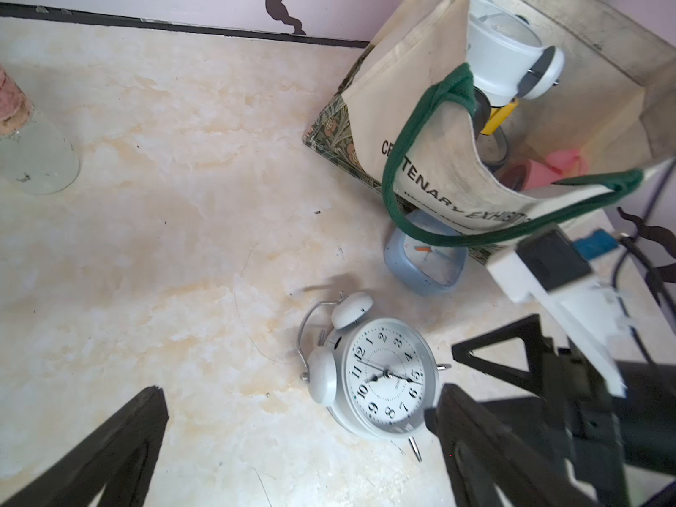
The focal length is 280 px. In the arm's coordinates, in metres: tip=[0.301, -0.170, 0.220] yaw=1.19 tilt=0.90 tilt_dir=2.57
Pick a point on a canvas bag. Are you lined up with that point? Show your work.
Canvas bag: at (410, 96)
Going straight down, the gripper lands at: (247, 383)
Error right in the image ≈ 0.116 m
Error up in the image ≈ 0.220 m
Image right, in the arm's axes = (cos(yaw), sin(yaw)) = (cos(1.19), sin(1.19)) = (0.372, 0.928)
Image up, in the arm's axes = (-sin(yaw), cos(yaw)) = (-0.928, 0.372)
Move = error right * image right + error up * image up = 0.116 * (0.372, 0.928) + 0.220 * (-0.928, 0.372) = (-0.161, 0.189) m
New position = tip + move = (0.301, -0.170) + (-0.161, 0.189) = (0.140, 0.019) m
Distance to move = sqrt((-0.161)^2 + 0.189^2) = 0.248 m
Lined up (within 0.02 m)? 0.248 >= 0.02, so no
